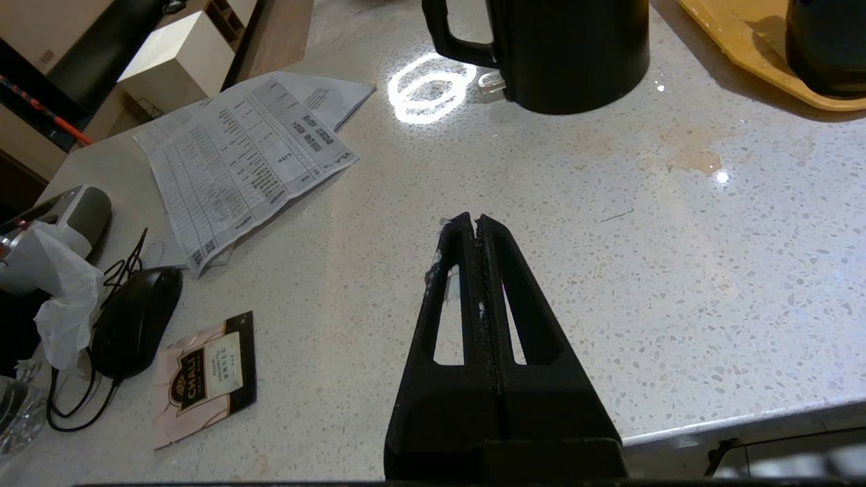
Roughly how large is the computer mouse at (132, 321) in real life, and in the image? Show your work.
Physical span ≈ 10.5 cm
Endpoints: (109, 377), (155, 268)
Span in pixels = sqrt((155 - 109)^2 + (377 - 268)^2) = 118 px
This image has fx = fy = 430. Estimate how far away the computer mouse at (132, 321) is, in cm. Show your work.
Distance = focal length * physical span / span in pixels = 430 * 10.5 / 118 = 38.3 cm
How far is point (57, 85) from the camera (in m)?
1.864
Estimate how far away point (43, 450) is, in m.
0.373
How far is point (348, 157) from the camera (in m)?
0.461
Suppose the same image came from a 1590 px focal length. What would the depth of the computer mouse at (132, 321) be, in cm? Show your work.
Distance = focal length * physical span / span in pixels = 1590 * 10.5 / 118 = 141.5 cm
